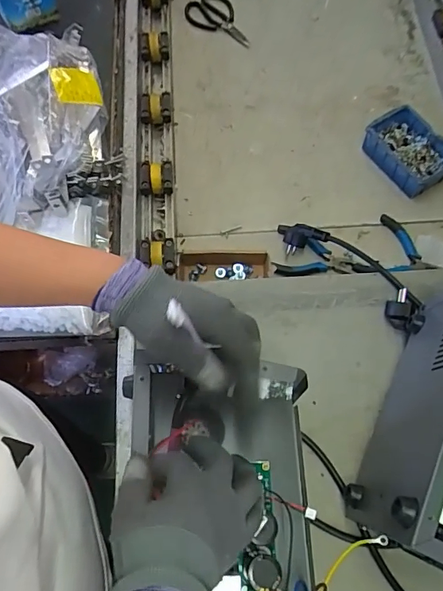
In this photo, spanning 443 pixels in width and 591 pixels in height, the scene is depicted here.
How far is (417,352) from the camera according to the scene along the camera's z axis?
21.74 inches

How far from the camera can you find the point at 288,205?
76.3 cm

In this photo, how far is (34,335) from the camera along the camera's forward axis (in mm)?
588

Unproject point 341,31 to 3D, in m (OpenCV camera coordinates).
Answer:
(0.241, -0.531, 0.923)

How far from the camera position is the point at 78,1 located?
2.713 feet

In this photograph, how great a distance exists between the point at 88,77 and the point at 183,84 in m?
0.226

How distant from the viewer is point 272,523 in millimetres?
399

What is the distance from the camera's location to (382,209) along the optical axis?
0.753m

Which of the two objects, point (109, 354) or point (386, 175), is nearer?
point (386, 175)

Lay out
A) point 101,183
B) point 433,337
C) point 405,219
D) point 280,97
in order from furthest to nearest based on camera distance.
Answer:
point 280,97 > point 405,219 > point 101,183 > point 433,337

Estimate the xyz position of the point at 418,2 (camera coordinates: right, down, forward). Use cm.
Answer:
(41.3, -61.4, 96.3)

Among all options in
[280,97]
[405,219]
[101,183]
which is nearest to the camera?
[101,183]

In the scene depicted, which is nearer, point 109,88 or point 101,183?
point 101,183

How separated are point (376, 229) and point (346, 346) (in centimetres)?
24.7

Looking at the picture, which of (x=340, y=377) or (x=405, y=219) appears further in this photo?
(x=405, y=219)

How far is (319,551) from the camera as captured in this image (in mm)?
494

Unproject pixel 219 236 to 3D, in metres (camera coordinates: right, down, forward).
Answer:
(-0.004, -0.098, 0.742)

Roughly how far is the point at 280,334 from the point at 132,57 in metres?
0.535

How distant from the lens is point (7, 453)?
0.280 meters

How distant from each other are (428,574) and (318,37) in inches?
36.37

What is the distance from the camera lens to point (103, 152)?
0.693m

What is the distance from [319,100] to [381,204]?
9.76 inches

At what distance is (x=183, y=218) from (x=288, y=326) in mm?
276
